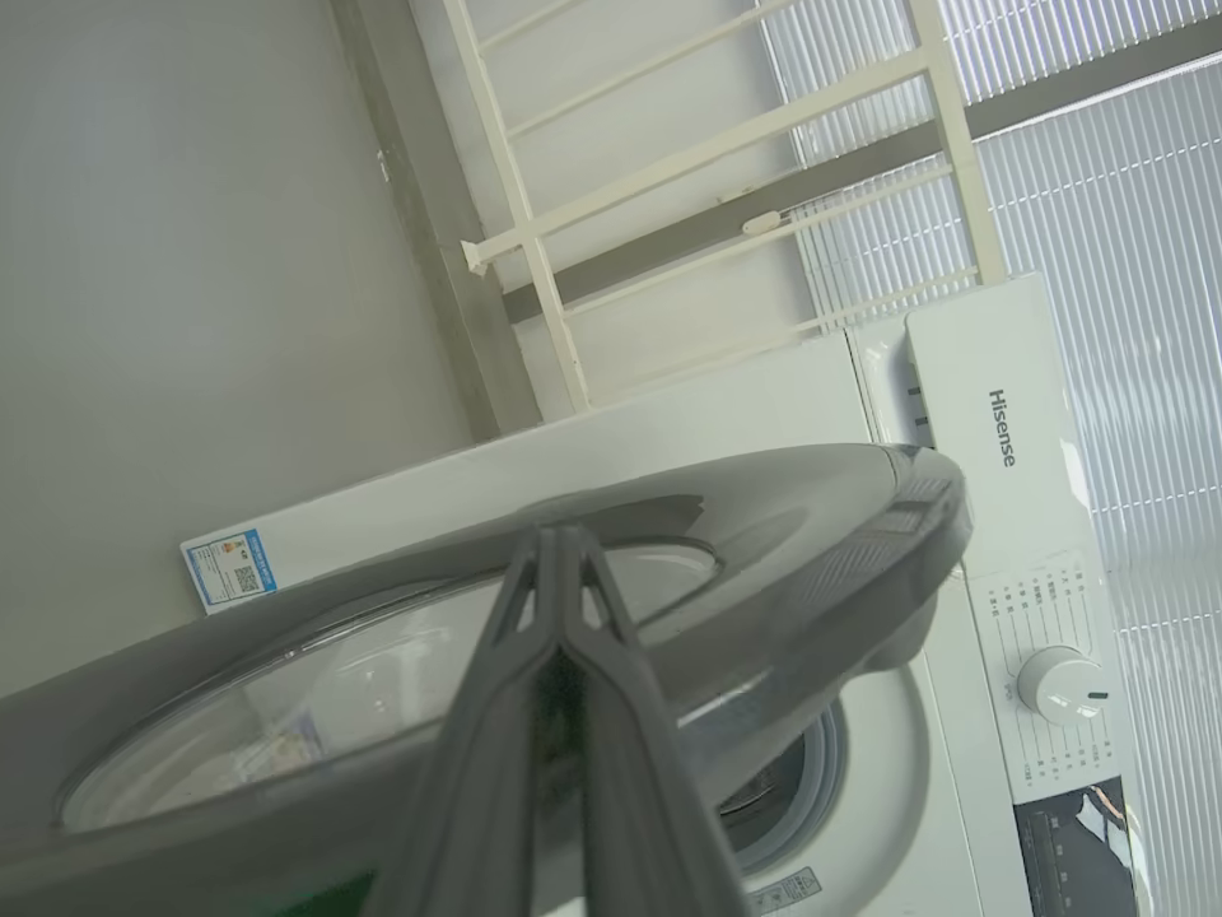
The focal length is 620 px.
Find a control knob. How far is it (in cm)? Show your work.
Pixel: (1054, 680)
Opposite edges: (1026, 662), (1101, 709)
Size in the image = sqrt((1101 - 1026)^2 + (709 - 662)^2) = 89 px
Real size ≈ 6.3 cm
Depth = focal length * real size / size in the image = 620 * 6.3 / 89 = 43.9 cm
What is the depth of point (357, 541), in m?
0.577
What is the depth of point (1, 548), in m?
0.547
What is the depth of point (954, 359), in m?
0.440
